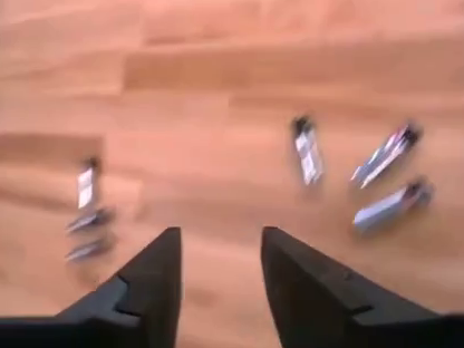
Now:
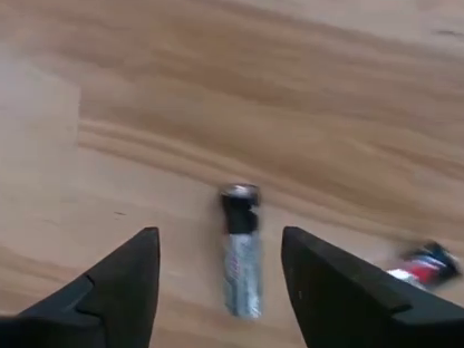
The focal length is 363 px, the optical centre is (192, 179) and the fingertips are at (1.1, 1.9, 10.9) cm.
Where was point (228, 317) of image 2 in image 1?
[304, 190]
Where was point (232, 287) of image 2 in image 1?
[302, 170]
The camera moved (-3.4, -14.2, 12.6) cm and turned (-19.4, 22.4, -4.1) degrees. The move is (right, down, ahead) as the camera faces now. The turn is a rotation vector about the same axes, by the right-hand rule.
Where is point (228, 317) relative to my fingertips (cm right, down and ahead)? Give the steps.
Same point in image 1: (304, 190)
Lens distortion: small
Without the rotation = (304, 190) rotated by (19.4, -22.4, 4.1) degrees = (163, 67)
Parallax in y = 67 − 317 = -250 px
Pixels from centre = 67 − 179 = -112 px
Depth = (focal length × move down − pixels from centre × move ahead) ÷ parallax = (363 × (-14.2) − (-112) × 12.6) ÷ (-250) = (-5154.6 − (-1411.2)) ÷ (-250) = -3743.4 ÷ (-250) = 15.0 cm
Right of the camera = (x − centre x) × depth ÷ focal length = (228 − 192) × 15.0 ÷ 363 = 1.5 cm
Down from the camera = (y − centre y) × depth ÷ focal length = (317 − 179) × 15.0 ÷ 363 = 5.7 cm
Offset = (right, down, depth) − fingertips = (1.5, 5.7, 15.0) − (1.1, 1.9, 10.9) = (0.4, 3.8, 4.1) cm
Between the fingers? no
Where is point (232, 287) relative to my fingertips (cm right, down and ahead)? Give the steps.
Same point in image 1: (302, 170)
Lens distortion: small
Without the rotation = (302, 170) rotated by (19.4, -22.4, 4.1) degrees = (163, 46)
Parallax in y = 46 − 287 = -241 px
Pixels from centre = 46 − 179 = -133 px
Depth = (focal length × move down − pixels from centre × move ahead) ÷ parallax = (363 × (-14.2) − (-133) × 12.6) ÷ (-241) = (-5154.6 − (-1675.8)) ÷ (-241) = -3478.8 ÷ (-241) = 14.4 cm
Right of the camera = (x − centre x) × depth ÷ focal length = (232 − 192) × 14.4 ÷ 363 = 1.6 cm
Down from the camera = (y − centre y) × depth ÷ focal length = (287 − 179) × 14.4 ÷ 363 = 4.3 cm
Offset = (right, down, depth) − fingertips = (1.6, 4.3, 14.4) − (1.1, 1.9, 10.9) = (0.5, 2.4, 3.5) cm
Between the fingers? no
